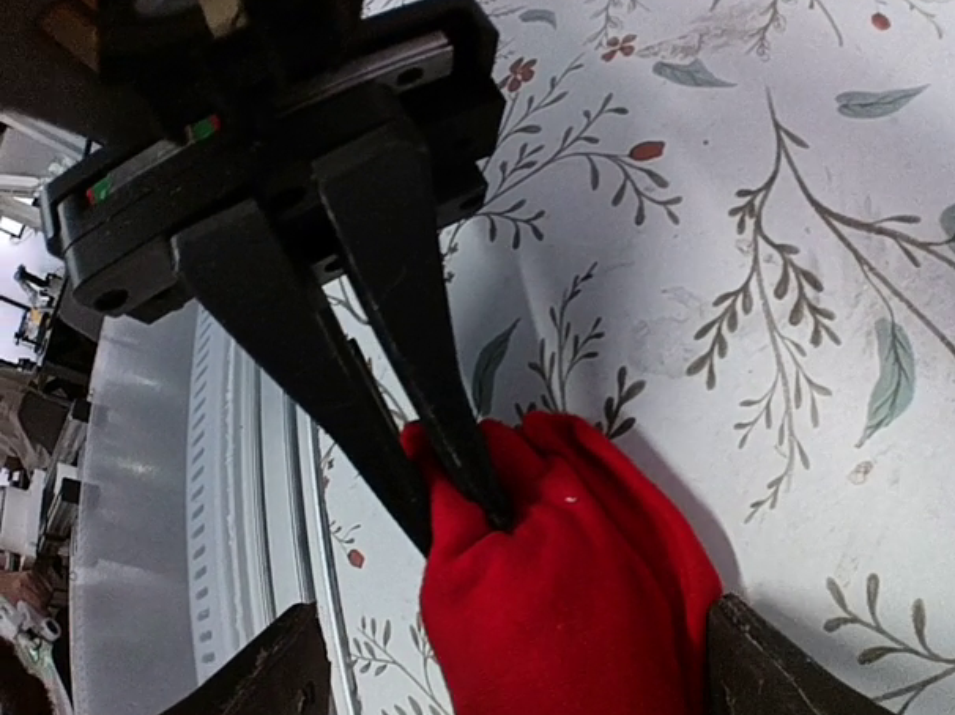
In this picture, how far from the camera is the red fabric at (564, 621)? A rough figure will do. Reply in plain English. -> Somewhere near 3 in.
